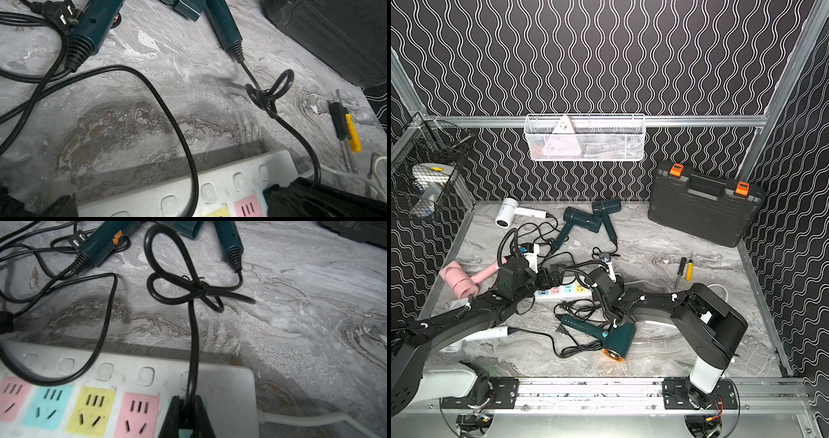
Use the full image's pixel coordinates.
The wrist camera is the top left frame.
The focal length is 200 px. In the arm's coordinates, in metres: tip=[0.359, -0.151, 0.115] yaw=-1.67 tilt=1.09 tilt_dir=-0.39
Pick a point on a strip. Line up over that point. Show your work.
Strip: at (138, 213)
Spot straight below the gripper: (125, 213)
Gap right in the picture ≈ 0.010 m
Gap up in the picture ≈ 0.000 m
Picture right, in the arm's axes = (cos(yaw), sin(yaw)) = (cos(-1.67), sin(-1.67)) = (-0.099, -0.995)
Picture up, in the arm's axes = (-sin(yaw), cos(yaw)) = (0.995, -0.099)
Move = gap right · picture right + gap up · picture up = 0.010 · (-0.099, -0.995) + 0.000 · (0.995, -0.099) = (-0.001, -0.010) m
Goal = tip + move = (0.359, -0.151) + (-0.001, -0.010) = (0.358, -0.161) m
Distance to move = √((-0.001)² + (-0.010)²) = 0.010 m
Lined up before the move (within 0.02 m)? 0.010 < 0.02, so yes
